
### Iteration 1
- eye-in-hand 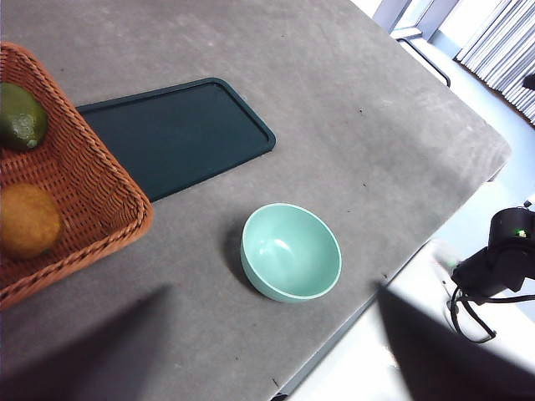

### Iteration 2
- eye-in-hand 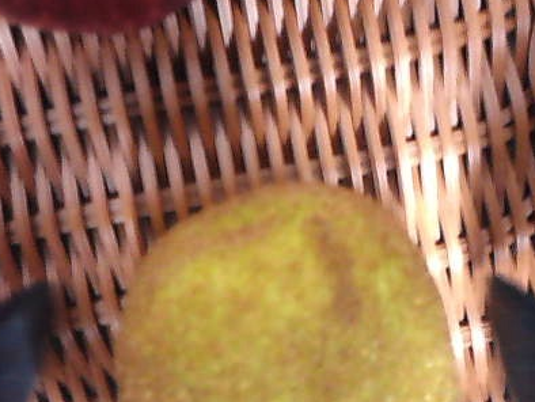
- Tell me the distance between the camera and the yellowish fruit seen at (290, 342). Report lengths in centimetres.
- 8.7 cm
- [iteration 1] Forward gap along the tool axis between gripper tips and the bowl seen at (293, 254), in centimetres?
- 31.7 cm
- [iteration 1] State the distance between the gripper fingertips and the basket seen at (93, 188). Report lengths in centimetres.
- 34.0 cm
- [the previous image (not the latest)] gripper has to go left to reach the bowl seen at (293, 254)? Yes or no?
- No
